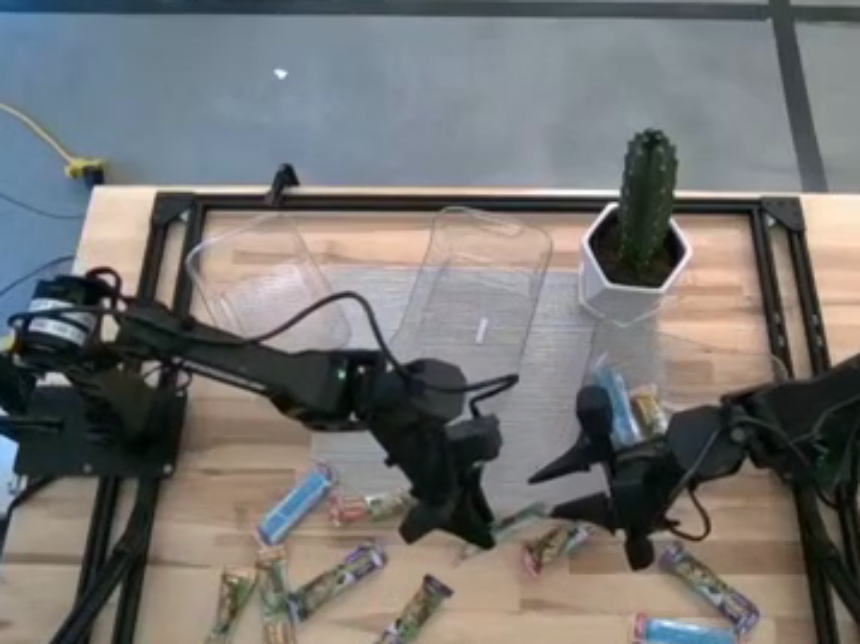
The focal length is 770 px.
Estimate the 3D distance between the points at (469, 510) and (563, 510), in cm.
10.2
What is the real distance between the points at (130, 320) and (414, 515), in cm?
31.3
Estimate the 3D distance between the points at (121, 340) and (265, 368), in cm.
12.9
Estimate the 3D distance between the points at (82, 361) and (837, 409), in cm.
68.8
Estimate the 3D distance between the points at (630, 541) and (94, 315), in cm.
56.2
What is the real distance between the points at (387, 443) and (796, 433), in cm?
40.0
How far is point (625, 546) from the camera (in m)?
0.777
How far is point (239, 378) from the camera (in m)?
0.715
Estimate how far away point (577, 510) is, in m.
0.800
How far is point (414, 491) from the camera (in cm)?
80.1
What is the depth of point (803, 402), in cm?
73.3
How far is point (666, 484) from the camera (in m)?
0.762
